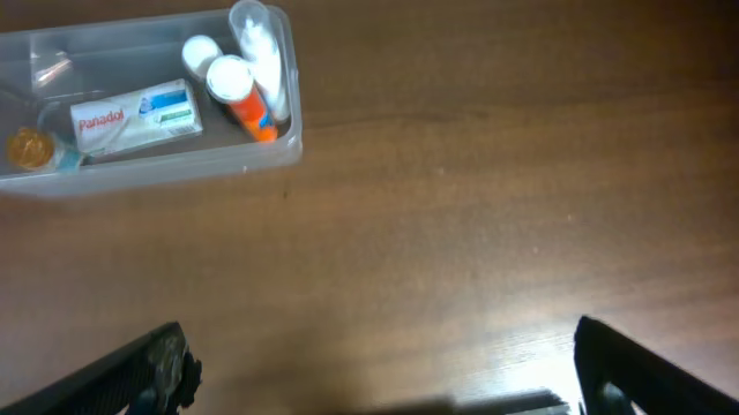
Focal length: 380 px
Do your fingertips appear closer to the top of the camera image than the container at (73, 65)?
No.
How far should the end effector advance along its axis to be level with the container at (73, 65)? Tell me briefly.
Approximately 32.1 cm.
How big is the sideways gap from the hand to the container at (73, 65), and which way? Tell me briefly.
About 29.5 cm to the left, I think.
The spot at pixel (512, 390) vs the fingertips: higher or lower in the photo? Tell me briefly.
In the photo, the spot at pixel (512, 390) appears lower than the fingertips.
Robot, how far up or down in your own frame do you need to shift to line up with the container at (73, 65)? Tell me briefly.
Target offset 4.6 cm up.
